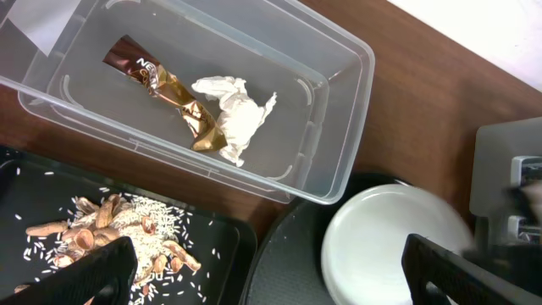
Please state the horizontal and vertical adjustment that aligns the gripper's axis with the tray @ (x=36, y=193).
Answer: The sideways and vertical offset from the gripper's axis to the tray @ (x=36, y=193) is 22.9 cm to the left and 8.0 cm down.
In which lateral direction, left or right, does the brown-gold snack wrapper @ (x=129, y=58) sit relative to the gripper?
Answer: Hmm, left.
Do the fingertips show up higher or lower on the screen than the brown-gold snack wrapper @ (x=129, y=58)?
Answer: In the 2D image, the fingertips appear lower than the brown-gold snack wrapper @ (x=129, y=58).
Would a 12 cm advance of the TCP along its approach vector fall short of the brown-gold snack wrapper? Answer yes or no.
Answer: Yes
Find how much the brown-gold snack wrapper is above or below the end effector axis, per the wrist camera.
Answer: I'd say 3.6 cm up.
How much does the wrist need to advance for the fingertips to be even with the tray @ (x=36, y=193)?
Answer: Looks like 15.0 cm.
